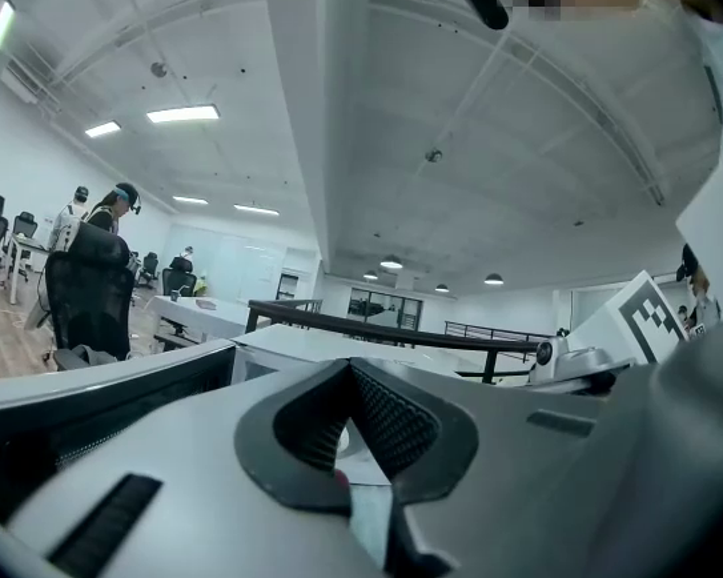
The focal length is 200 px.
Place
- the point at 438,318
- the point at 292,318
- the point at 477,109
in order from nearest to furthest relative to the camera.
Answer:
the point at 292,318, the point at 477,109, the point at 438,318

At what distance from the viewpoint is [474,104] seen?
1.594 meters

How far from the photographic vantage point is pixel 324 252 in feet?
14.091

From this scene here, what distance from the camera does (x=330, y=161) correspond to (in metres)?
1.634

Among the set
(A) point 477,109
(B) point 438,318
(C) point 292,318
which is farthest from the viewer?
(B) point 438,318

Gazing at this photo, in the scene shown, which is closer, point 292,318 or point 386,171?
point 292,318

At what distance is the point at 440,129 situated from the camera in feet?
6.853

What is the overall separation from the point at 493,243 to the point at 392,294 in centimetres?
332.6

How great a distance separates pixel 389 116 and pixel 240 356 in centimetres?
292.3

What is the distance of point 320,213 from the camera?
7.584 ft

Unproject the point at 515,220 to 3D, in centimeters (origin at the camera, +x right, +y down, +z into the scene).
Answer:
(340.5, -139.5, 369.3)

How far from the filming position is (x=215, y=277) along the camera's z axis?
4.383m

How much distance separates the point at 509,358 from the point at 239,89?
838.1 cm

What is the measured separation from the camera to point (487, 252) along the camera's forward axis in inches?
217.36

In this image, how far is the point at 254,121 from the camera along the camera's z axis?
2.193 metres

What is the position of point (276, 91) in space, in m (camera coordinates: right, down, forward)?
(-1.040, -2.493, 1.688)

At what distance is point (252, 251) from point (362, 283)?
3430 mm

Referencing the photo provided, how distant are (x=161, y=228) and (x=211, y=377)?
6.498 m

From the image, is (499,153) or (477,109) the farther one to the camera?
(499,153)

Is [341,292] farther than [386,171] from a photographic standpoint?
Yes

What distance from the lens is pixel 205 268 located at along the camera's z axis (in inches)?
169.54

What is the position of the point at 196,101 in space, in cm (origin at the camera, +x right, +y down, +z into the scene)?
(-241.7, -273.0, 162.1)

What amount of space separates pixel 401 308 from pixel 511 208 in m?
4.184
